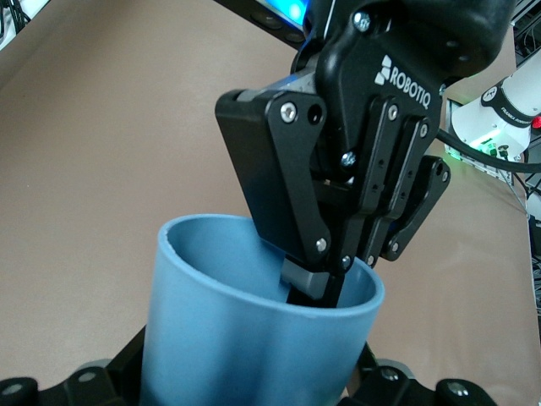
So how far away from us is the spot at pixel 502,361 in this picture? In cm, please. 64.6 centimetres
So how far away from us is the spot at pixel 309,23 in this picture? In cm, please. 13.7 centimetres
So how far away from us is the spot at pixel 208,183 in this picture? In cm, please. 59.4 centimetres
So how far away from us is the spot at pixel 238,334 in this picture? In cm, please. 9.3 centimetres
So how far away from us is the spot at pixel 217,160 in this picture? In cm, please. 61.7 centimetres
So how far away from us is the spot at pixel 492,270 in this picture? In cm, please. 72.8 centimetres
